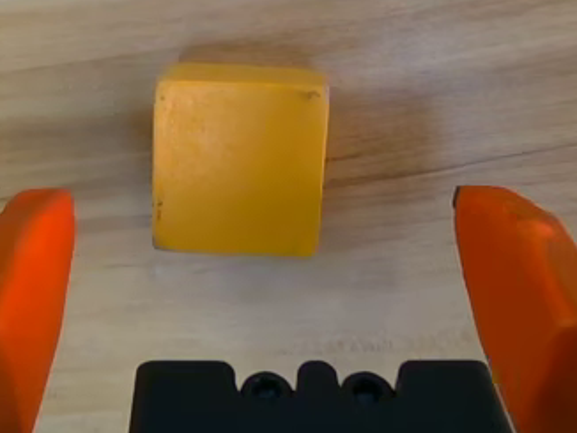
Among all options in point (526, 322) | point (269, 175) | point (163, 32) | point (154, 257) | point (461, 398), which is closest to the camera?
point (461, 398)

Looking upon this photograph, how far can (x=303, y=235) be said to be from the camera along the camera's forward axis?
0.527 feet

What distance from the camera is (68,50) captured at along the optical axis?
0.18 metres

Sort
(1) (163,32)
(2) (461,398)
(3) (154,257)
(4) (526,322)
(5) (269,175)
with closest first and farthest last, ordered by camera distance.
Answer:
(2) (461,398) < (4) (526,322) < (5) (269,175) < (1) (163,32) < (3) (154,257)

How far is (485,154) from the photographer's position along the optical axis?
0.19m

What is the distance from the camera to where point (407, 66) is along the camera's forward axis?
0.19 meters

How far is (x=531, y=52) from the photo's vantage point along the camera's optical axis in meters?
0.18

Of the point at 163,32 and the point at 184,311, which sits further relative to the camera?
the point at 184,311

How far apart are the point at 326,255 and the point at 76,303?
0.08 meters

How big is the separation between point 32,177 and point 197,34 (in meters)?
0.06

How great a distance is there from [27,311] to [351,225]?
4.22 inches

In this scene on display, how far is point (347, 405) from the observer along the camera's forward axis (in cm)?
8.0

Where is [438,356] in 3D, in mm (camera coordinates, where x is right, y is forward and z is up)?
(44, 214, -41)

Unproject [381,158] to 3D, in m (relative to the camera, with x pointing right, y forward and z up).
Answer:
(0.025, 0.194, 0.016)

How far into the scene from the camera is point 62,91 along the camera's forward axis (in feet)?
0.62

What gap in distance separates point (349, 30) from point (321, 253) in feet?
0.21

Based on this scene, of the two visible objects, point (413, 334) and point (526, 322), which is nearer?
point (526, 322)

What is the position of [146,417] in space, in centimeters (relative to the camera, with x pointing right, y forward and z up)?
(-1.6, 7.6, -2.2)

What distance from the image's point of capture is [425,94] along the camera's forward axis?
0.19 metres

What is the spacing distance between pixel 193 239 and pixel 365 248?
6.1 cm

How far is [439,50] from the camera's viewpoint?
0.18 metres

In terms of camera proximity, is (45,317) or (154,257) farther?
(154,257)
